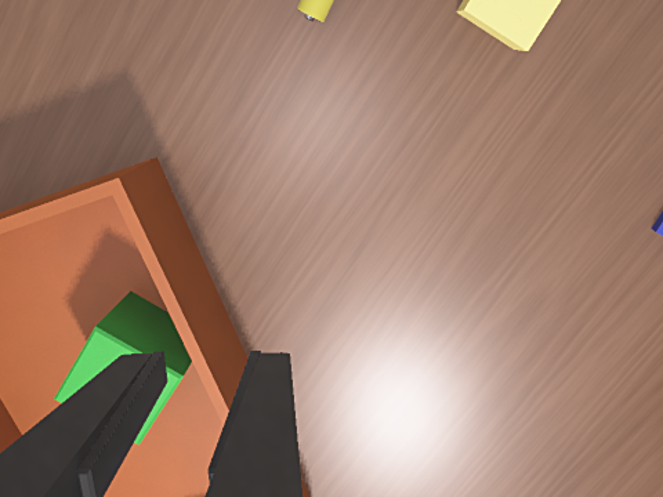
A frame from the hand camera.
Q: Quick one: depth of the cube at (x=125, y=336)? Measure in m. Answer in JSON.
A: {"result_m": 0.246}
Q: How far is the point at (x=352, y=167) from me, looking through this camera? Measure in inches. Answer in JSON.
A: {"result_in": 10.0}
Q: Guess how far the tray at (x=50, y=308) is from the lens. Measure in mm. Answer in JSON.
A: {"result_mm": 281}
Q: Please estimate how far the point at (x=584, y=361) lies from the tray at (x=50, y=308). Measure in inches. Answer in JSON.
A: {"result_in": 9.0}
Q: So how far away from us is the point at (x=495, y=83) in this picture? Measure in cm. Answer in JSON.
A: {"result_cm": 24.0}
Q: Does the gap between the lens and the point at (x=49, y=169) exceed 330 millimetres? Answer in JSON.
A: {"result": false}
